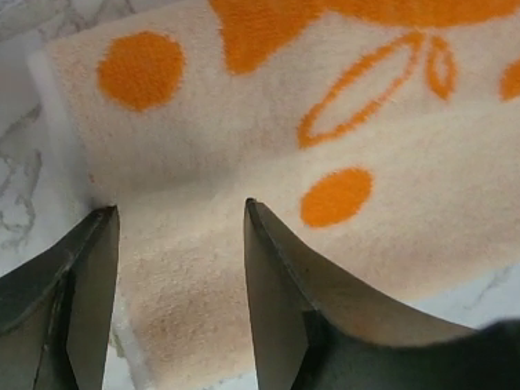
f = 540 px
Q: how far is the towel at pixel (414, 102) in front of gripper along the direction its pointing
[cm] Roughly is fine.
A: 3 cm
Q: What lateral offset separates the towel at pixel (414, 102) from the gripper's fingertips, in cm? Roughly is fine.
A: right by 7 cm
